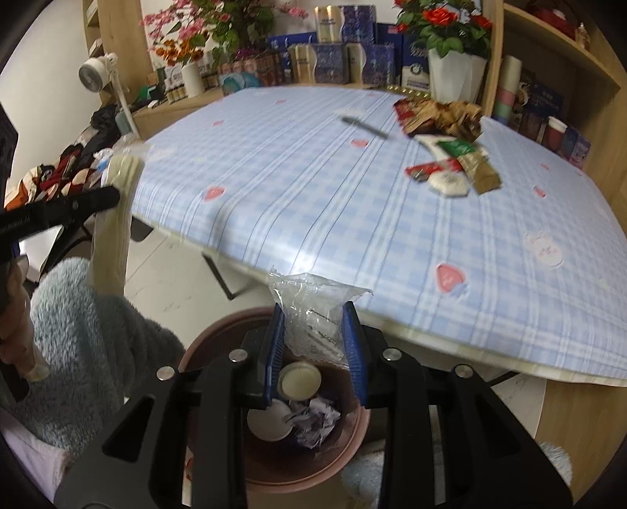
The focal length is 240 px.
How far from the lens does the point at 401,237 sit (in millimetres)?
196

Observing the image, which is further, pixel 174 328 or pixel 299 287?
pixel 174 328

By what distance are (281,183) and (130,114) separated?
5.714 feet

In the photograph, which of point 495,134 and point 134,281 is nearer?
point 495,134

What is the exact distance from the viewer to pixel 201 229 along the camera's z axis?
9.39 inches

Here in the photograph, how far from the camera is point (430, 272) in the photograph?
17.1 cm

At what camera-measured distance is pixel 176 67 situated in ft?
3.349

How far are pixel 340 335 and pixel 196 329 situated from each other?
0.699 m

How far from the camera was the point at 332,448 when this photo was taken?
0.316m

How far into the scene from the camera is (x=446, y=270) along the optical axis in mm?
170

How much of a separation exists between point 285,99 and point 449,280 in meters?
0.549

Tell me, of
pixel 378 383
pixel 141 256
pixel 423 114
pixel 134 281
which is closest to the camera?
pixel 378 383

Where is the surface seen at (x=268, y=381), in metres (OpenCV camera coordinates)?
(-0.015, 0.044, 0.071)

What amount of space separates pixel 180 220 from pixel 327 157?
196 mm

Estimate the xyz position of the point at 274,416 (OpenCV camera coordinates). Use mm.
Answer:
(-72, 302, 361)

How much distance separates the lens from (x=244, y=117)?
0.435 m

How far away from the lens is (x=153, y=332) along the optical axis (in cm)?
33.1
